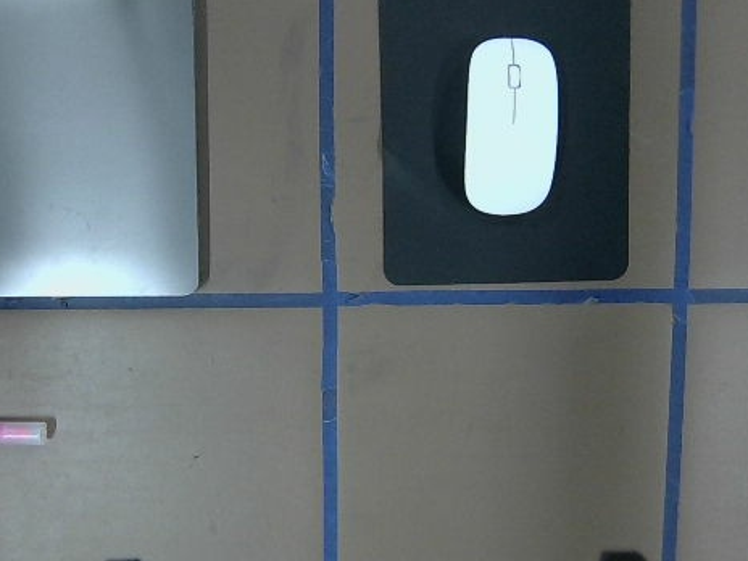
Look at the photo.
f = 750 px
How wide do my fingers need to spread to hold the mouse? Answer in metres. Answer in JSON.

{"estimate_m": 0.059}

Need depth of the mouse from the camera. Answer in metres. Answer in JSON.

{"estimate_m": 0.477}

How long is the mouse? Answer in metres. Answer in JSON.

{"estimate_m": 0.112}

